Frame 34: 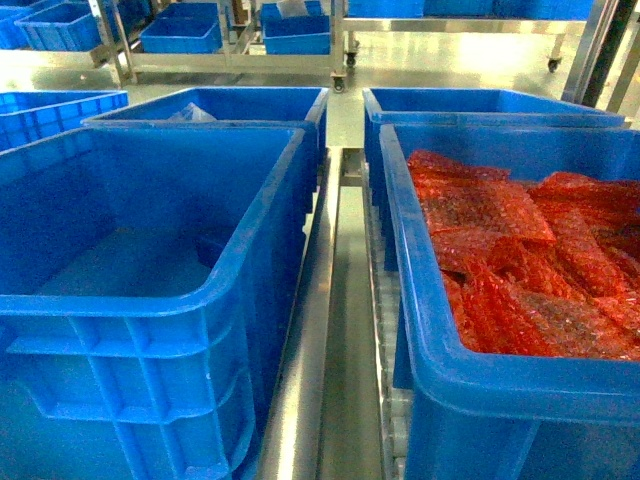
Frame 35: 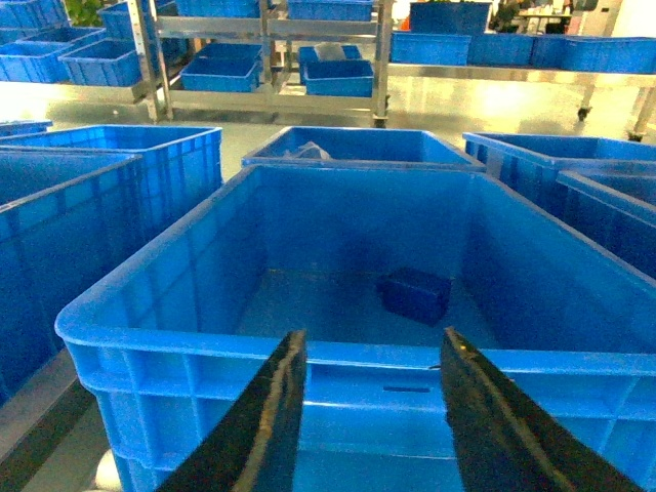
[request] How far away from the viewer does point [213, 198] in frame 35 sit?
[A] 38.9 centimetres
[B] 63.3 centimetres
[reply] [A] 38.9 centimetres
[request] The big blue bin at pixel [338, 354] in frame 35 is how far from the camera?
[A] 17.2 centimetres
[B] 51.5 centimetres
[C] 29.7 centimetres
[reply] [A] 17.2 centimetres
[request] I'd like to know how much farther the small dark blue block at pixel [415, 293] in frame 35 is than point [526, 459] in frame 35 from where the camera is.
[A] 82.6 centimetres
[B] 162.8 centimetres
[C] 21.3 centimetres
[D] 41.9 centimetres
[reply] [D] 41.9 centimetres
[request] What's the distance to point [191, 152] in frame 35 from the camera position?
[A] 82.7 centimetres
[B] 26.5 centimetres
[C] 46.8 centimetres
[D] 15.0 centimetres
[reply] [A] 82.7 centimetres
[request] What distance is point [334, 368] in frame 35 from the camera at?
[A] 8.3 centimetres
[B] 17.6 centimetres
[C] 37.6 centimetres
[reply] [B] 17.6 centimetres
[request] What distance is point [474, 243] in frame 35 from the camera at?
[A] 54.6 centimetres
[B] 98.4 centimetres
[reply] [A] 54.6 centimetres
